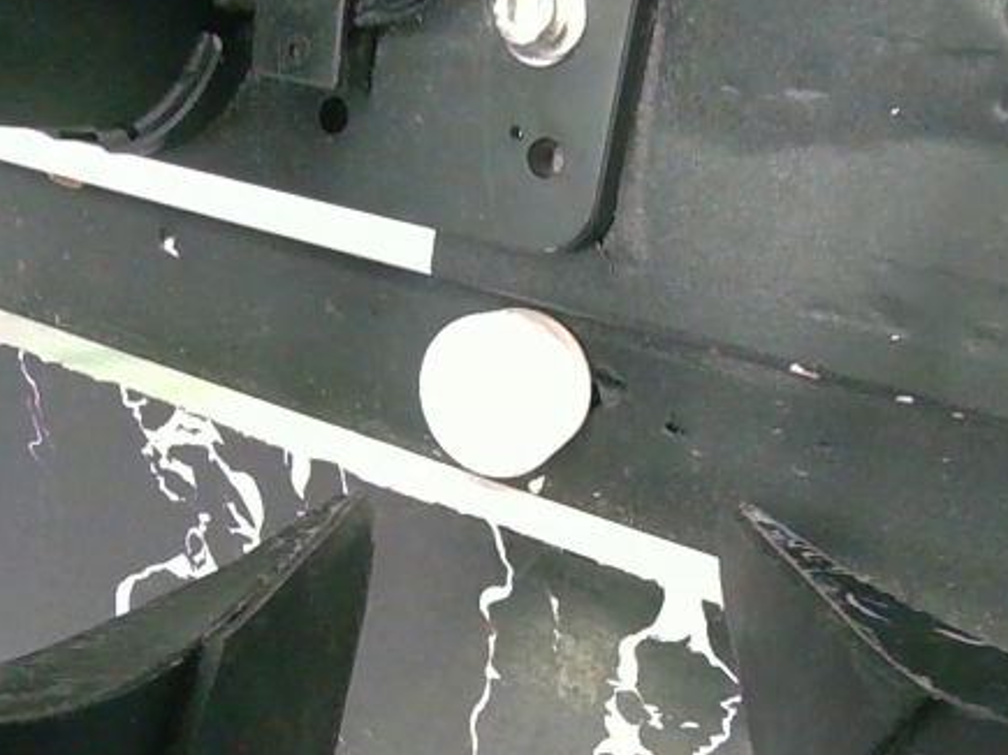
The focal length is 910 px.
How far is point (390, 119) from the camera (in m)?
0.151
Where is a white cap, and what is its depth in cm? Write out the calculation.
Location: (504, 374)
Endpoints: (430, 428), (581, 352)
Span in the image = √((581 − 430)² + (428 − 352)²) = 169 px
True span ≈ 3.3 cm
Distance from the camera = focal length × true span / span in the image = 910 × 3.3 / 169 = 17.8 cm
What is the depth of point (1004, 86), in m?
0.119
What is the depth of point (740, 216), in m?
0.138
